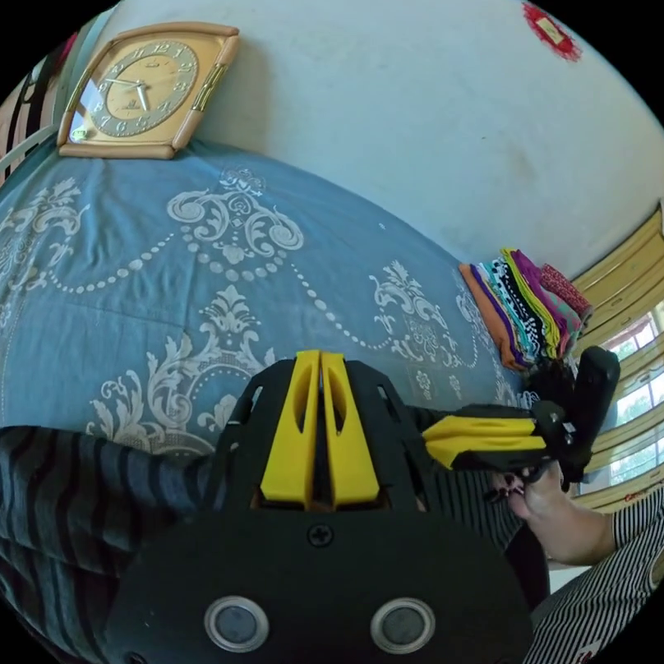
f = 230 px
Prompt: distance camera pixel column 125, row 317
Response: Pixel column 125, row 317 has a depth from the camera of 8.6 in.

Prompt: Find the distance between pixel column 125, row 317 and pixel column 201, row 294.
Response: The straight-line distance between pixel column 125, row 317 and pixel column 201, row 294 is 4.3 in.

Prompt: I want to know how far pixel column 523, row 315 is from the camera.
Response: Seen from the camera, pixel column 523, row 315 lies at a depth of 29.4 in.

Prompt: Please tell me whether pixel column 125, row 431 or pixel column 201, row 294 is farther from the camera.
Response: From the camera's viewpoint, the farther of pixel column 125, row 431 and pixel column 201, row 294 is pixel column 201, row 294.

